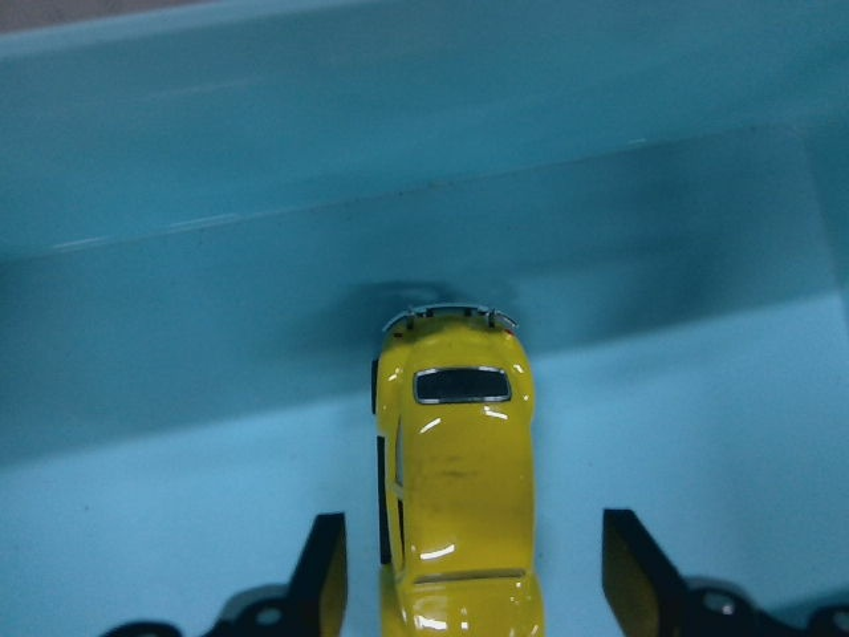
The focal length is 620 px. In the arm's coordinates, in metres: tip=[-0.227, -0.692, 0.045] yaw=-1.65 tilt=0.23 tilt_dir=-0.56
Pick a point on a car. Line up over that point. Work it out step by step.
Car: pixel (453, 381)
Going straight down, the gripper lands at: (469, 536)
Gap right in the picture: about -0.004 m
Gap up in the picture: about 0.042 m
Picture right, in the arm's axes = (cos(yaw), sin(yaw)) = (cos(-1.65), sin(-1.65)) = (-0.079, -0.997)
Picture up, in the arm's axes = (-sin(yaw), cos(yaw)) = (0.997, -0.079)
Move = gap right * picture right + gap up * picture up = -0.004 * (-0.079, -0.997) + 0.042 * (0.997, -0.079) = (0.042, 0.001) m
New position = tip + move = (-0.227, -0.692) + (0.042, 0.001) = (-0.185, -0.691) m
Distance to move = sqrt(0.042^2 + 0.001^2) = 0.042 m
Lined up to begin with (within 0.02 m)? 0.042 >= 0.02, so no
